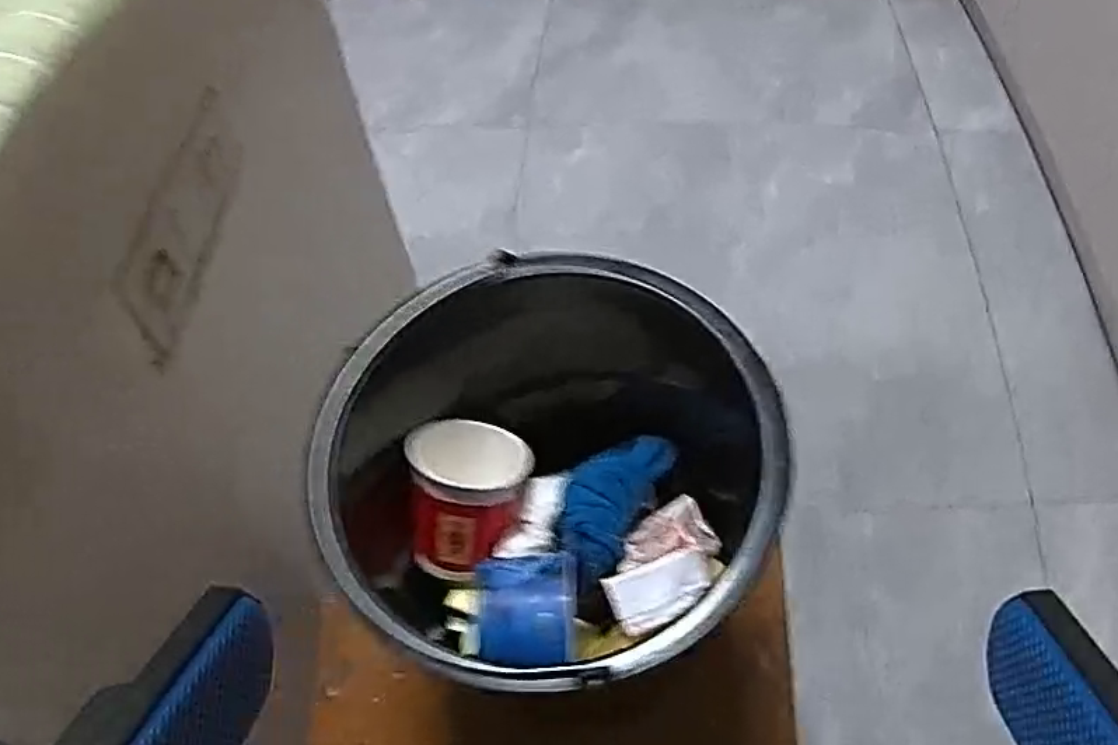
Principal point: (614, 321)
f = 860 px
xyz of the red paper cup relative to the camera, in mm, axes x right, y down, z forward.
[-93, 70, 493]
